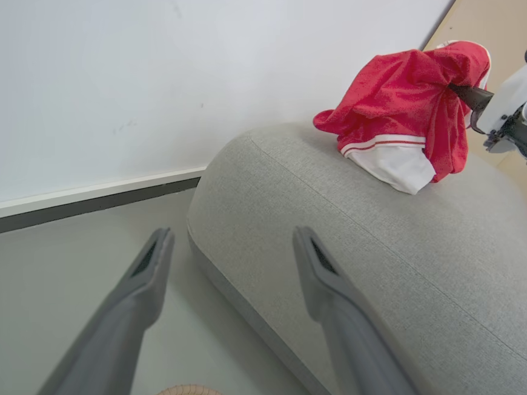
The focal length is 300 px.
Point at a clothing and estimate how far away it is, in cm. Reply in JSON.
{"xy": [401, 109], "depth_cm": 39.9}
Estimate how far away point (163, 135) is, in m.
0.67
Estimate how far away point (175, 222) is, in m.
0.75
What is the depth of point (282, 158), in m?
0.45
